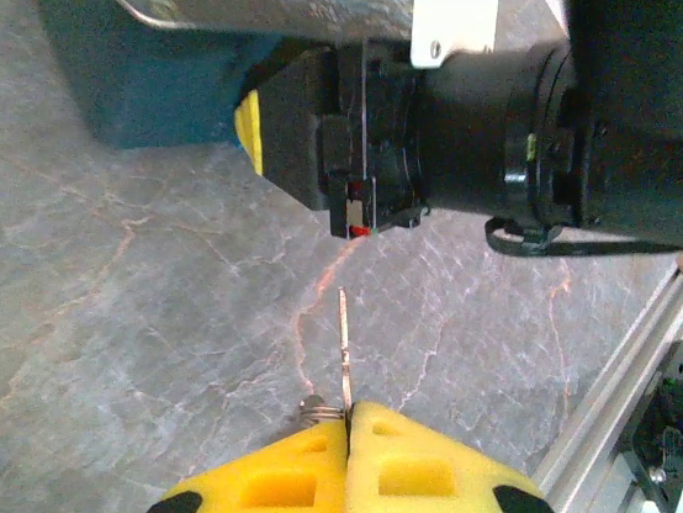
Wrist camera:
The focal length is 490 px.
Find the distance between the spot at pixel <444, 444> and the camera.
Maybe 74 millimetres.

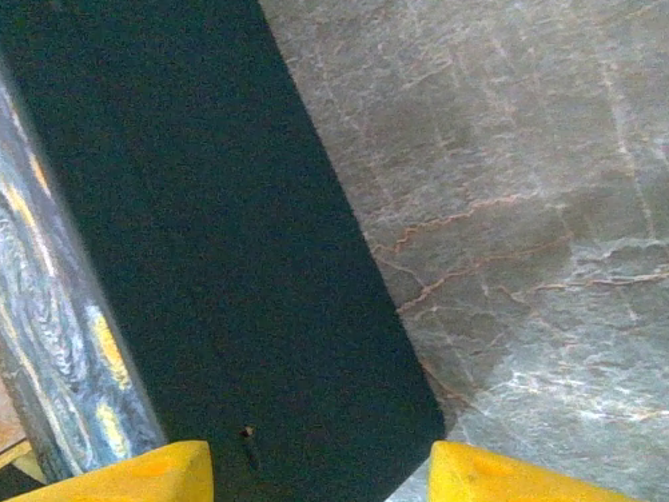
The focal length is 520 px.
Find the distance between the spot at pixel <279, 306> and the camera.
Maybe 124 millimetres.

